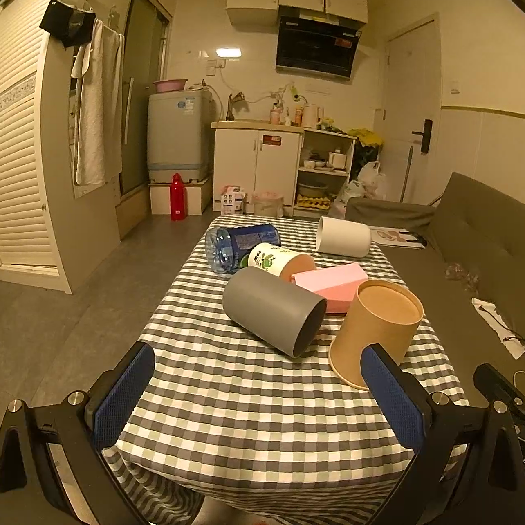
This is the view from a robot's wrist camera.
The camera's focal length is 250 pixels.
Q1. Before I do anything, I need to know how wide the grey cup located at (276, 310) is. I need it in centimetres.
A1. About 6.3 cm

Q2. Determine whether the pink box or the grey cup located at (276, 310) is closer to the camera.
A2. The grey cup

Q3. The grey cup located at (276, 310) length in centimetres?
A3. About 11.6 cm

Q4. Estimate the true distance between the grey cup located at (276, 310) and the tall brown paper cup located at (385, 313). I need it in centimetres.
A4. About 10.3 cm

